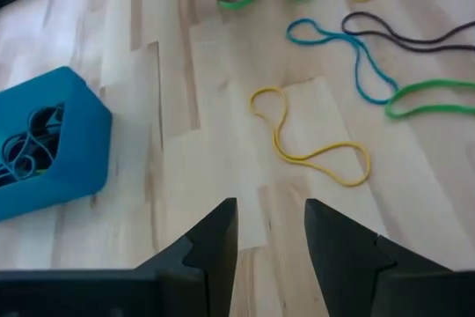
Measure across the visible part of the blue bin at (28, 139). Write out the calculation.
Actual span ≈ 13.5 cm
Endpoints: (14, 87), (48, 206)
Span in pixels = sqrt((48 - 14)^2 + (206 - 87)^2) = 124 px
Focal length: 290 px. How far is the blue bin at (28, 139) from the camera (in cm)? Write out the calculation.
Distance = focal length * actual span / span in pixels = 290 * 13.5 / 124 = 31.6 cm
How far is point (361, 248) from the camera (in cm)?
6.7
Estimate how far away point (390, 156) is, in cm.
22.1
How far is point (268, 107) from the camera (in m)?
0.274
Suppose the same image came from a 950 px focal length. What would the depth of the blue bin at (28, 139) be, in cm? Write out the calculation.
Distance = focal length * actual span / span in pixels = 950 * 13.5 / 124 = 103.4 cm
